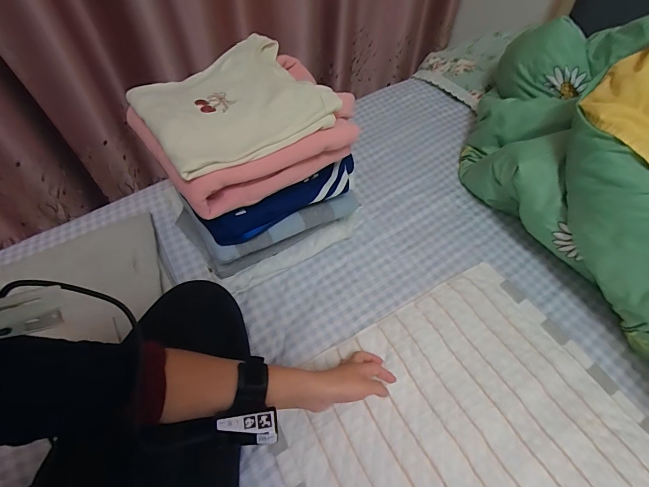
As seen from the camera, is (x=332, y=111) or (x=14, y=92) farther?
(x=14, y=92)

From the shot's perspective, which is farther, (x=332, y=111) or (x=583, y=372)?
(x=583, y=372)

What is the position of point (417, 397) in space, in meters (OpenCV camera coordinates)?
(0.139, 0.230, 0.541)

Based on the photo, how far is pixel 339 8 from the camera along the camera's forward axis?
4.160ft

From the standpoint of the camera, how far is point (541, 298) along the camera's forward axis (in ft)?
2.106

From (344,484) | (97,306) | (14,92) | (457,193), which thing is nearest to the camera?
(344,484)

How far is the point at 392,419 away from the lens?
20.55 inches

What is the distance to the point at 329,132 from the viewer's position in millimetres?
501

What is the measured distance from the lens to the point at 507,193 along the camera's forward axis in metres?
0.682

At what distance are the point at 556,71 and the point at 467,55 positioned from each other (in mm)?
352

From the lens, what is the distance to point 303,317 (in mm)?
608

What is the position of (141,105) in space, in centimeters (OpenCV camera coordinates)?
(-25.3, -19.1, 50.2)

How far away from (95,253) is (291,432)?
1.500 ft

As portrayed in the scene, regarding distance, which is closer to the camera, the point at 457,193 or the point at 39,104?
the point at 457,193

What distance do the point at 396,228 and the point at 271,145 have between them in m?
0.340

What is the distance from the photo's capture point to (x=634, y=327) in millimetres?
537

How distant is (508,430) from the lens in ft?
1.690

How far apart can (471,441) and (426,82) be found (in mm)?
874

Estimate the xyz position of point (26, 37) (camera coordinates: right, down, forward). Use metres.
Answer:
(-0.654, -0.452, 0.797)

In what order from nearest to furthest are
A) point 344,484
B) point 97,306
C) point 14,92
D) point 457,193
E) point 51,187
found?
1. point 344,484
2. point 97,306
3. point 457,193
4. point 14,92
5. point 51,187

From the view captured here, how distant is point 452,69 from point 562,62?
0.339m

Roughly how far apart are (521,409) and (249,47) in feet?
2.258

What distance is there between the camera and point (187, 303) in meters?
0.514
